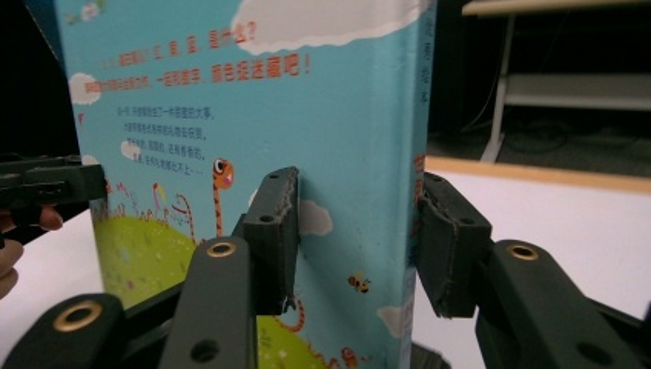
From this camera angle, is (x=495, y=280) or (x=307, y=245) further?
(x=307, y=245)

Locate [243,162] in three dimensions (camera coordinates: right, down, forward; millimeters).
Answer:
(-29, -8, 121)

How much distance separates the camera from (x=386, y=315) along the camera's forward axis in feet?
0.290

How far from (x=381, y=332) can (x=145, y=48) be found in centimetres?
17.0

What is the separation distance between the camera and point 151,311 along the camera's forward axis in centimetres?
6.4

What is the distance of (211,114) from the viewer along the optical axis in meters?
0.133

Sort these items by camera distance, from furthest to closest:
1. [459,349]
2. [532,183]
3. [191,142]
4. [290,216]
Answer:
[532,183]
[459,349]
[191,142]
[290,216]

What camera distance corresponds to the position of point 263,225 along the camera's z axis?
7.0 cm

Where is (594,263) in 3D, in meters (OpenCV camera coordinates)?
(0.247, 0.073, 0.302)

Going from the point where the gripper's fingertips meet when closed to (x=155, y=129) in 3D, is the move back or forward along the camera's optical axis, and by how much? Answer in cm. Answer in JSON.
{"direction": "forward", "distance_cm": 6.1}

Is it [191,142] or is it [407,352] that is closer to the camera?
[407,352]

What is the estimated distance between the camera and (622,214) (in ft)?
1.144

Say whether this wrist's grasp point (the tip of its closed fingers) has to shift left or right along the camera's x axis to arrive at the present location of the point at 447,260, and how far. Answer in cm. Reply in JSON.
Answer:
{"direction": "right", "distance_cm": 1.9}

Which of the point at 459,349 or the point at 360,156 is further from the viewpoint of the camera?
the point at 459,349

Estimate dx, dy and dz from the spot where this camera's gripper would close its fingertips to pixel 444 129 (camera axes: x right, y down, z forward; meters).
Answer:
(0.626, -0.294, 1.656)

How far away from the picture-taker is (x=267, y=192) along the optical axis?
84 millimetres

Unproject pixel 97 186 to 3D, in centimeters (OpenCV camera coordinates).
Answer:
(-15.2, 0.2, 22.2)

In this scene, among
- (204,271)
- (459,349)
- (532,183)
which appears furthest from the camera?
(532,183)

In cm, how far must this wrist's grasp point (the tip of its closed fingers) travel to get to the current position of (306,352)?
5.3

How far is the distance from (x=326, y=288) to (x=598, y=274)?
12.32 inches

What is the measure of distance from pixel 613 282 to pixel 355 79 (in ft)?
1.088

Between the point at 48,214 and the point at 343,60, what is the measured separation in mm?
268

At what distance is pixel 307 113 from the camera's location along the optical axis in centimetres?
9.4

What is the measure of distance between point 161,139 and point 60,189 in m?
0.099

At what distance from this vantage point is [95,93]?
8.45 inches

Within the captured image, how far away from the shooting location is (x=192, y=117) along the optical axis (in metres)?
0.146
